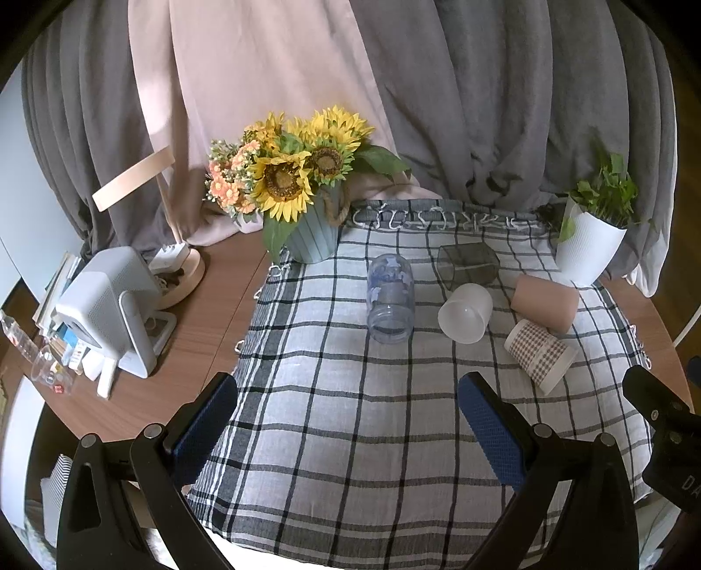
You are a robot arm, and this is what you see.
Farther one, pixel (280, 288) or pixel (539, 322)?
Pixel (280, 288), by depth.
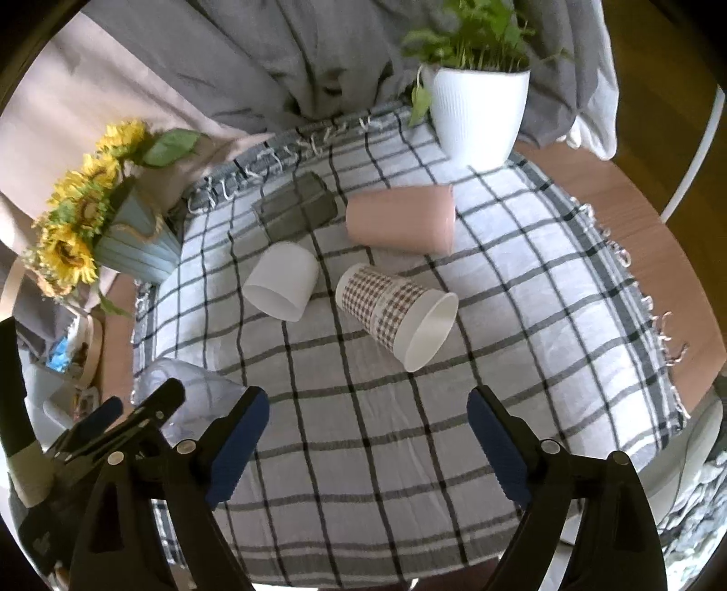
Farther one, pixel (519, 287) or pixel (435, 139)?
Pixel (435, 139), by depth.
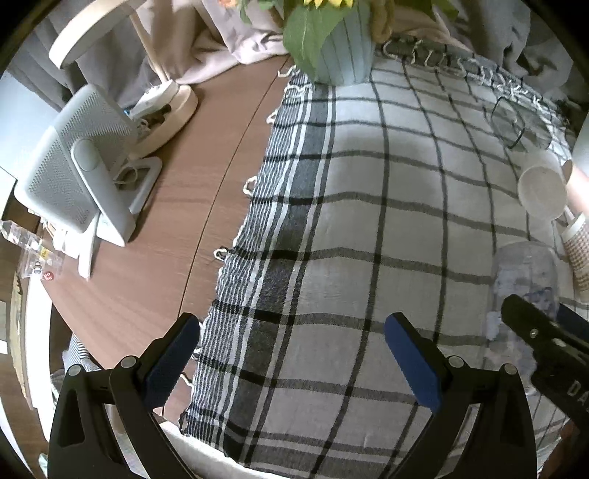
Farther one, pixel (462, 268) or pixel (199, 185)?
Pixel (199, 185), by depth.
